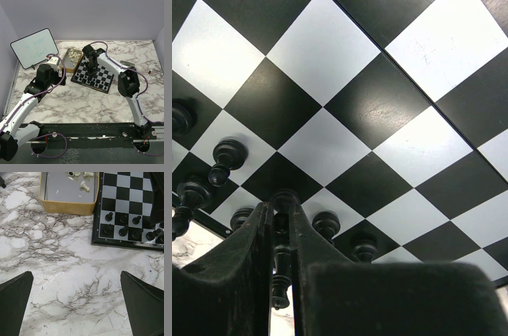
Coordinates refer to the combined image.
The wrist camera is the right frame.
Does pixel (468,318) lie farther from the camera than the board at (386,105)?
no
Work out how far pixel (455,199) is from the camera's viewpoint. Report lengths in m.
0.164 m
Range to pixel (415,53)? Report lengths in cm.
12.0 cm
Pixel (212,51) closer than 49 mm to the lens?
no
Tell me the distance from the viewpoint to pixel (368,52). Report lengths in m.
0.119 m
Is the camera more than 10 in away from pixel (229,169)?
no
